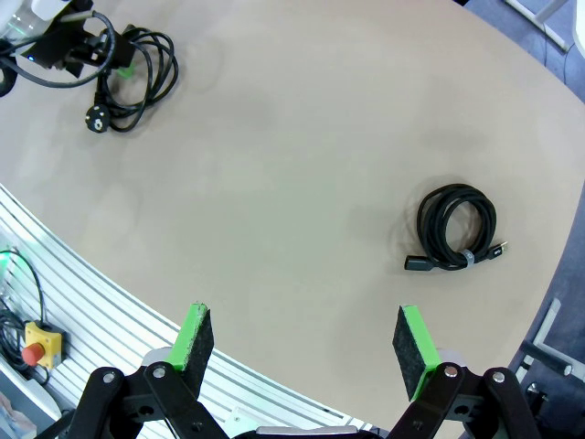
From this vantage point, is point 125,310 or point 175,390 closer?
point 175,390

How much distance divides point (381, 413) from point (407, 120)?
380mm

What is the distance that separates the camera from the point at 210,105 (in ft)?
1.275

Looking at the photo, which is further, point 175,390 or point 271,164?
point 271,164

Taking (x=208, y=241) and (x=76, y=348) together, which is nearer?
(x=208, y=241)

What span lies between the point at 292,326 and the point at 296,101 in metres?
0.272

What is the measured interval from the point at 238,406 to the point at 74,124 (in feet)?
1.766

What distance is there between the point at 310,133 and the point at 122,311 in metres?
0.451

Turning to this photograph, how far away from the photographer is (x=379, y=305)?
0.380 m

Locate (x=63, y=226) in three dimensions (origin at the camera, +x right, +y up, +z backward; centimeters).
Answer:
(-32.9, 0.1, -39.4)

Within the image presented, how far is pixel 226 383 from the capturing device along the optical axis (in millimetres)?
529

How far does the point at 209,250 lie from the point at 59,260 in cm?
39.4

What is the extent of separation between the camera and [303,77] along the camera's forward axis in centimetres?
38.6

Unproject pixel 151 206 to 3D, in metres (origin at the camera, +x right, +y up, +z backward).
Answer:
(-0.178, 0.026, -0.390)

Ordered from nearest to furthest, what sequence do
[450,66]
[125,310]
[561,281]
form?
[450,66]
[125,310]
[561,281]

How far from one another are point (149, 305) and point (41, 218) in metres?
0.226

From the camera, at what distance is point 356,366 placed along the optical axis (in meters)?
0.380

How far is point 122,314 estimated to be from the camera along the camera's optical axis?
534mm

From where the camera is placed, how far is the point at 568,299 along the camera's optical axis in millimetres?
1229

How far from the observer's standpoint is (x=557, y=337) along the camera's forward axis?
1.237 m

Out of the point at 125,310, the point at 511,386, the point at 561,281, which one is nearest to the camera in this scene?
the point at 511,386

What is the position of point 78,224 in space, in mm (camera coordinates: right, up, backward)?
(-300, 4, -393)

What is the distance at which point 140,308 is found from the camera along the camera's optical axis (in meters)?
0.533
